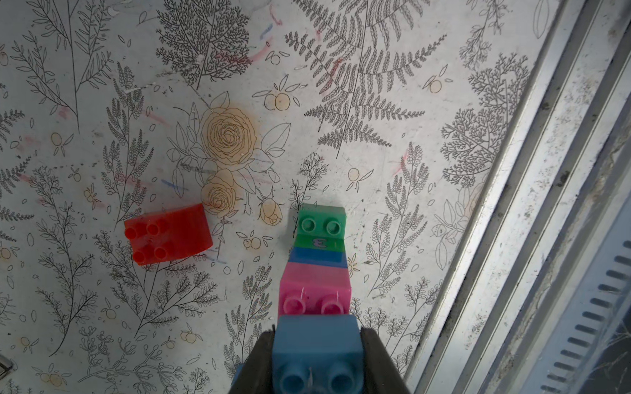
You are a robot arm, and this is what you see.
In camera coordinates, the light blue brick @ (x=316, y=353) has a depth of 7.6 cm.
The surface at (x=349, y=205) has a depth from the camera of 17.5 cm.
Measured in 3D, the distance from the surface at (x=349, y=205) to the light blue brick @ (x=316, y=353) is 11.0 cm.
